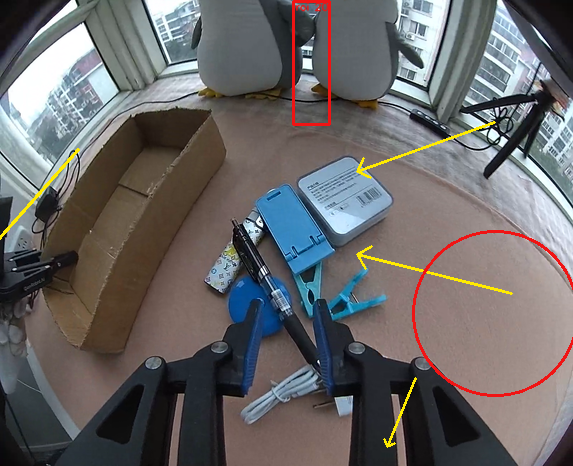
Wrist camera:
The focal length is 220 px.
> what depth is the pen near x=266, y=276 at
16.6 centimeters
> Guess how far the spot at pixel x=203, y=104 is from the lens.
30.6 centimeters
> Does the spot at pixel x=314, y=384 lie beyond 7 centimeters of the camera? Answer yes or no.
yes
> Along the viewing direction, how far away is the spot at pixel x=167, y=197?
16.9 centimeters
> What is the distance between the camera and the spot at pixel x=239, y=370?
7.0 centimeters
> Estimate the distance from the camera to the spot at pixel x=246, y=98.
29.7 centimeters
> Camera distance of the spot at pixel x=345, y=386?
6.4 centimeters
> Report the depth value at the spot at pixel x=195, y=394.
5.3 centimeters
